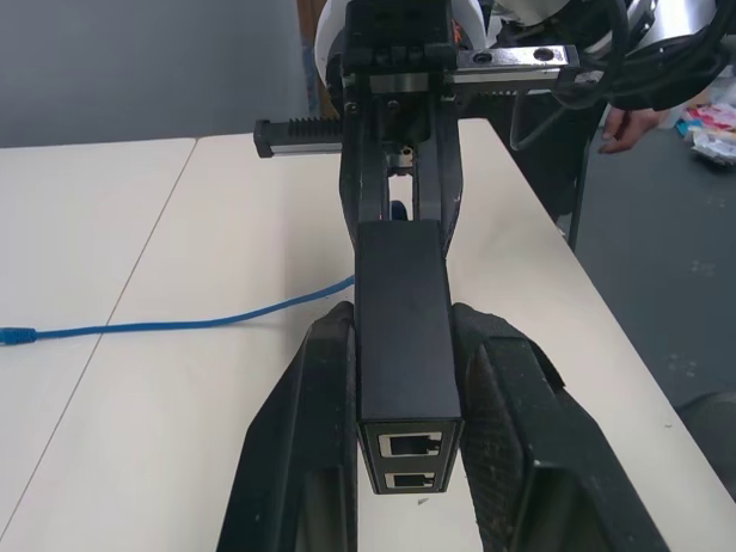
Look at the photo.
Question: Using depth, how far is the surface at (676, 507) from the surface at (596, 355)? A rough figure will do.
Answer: Straight line: 10 cm.

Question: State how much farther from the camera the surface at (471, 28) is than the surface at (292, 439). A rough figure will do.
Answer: The surface at (471, 28) is 12 cm farther back.

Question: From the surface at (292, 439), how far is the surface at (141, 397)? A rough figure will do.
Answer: Just about 28 cm.

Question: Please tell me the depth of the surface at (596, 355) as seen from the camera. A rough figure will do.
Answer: The surface at (596, 355) sits about 32 cm away.

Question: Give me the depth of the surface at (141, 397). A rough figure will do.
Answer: 30 cm or so.

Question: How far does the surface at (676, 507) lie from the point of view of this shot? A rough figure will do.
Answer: Depth: 24 cm.

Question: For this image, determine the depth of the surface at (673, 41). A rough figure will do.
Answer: Roughly 25 cm from the viewpoint.

